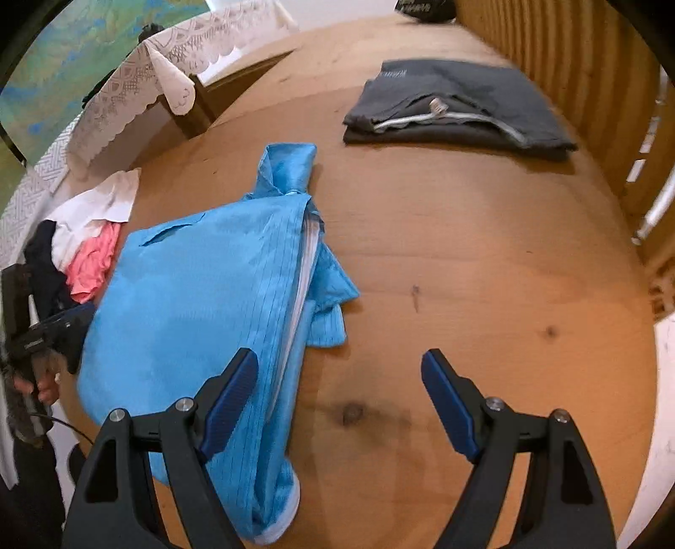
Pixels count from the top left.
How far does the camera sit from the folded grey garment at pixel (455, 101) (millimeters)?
about 249 mm
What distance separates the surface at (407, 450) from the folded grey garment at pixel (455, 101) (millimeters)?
about 373 mm
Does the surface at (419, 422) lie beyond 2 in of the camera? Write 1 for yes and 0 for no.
1
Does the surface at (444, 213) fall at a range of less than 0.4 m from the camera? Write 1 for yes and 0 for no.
1
